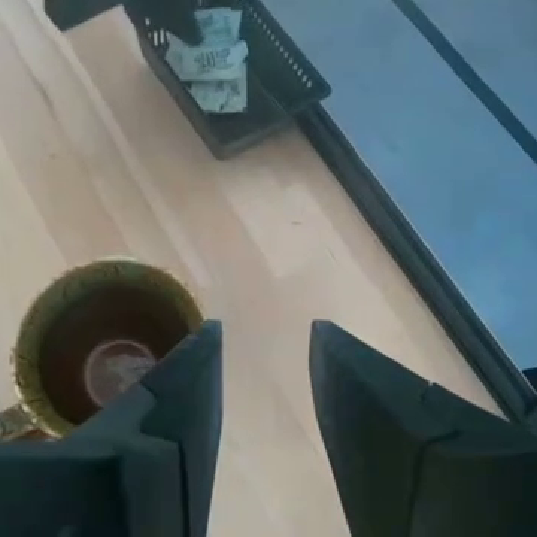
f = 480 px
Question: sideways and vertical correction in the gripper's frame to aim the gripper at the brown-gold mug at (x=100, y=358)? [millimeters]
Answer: Left: 88 millimeters; down: 128 millimeters.

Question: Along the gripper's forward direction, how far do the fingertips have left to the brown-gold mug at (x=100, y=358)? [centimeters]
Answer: Approximately 20.1 centimeters.

